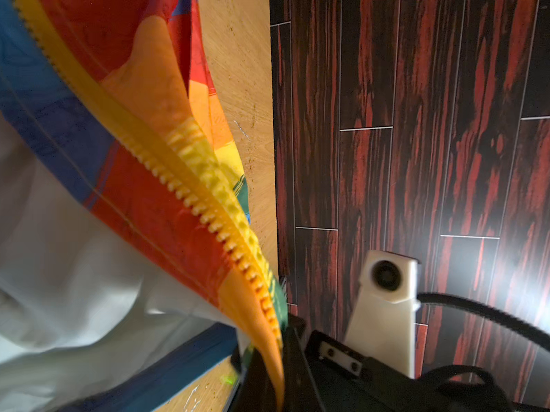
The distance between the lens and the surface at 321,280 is 62.4 centimetres.
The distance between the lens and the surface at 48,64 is 11.0 centimetres.
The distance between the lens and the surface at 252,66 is 39.8 centimetres.
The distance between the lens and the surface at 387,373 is 15.9 centimetres.
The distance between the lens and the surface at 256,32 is 41.0 centimetres.
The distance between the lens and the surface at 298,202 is 59.6 centimetres.
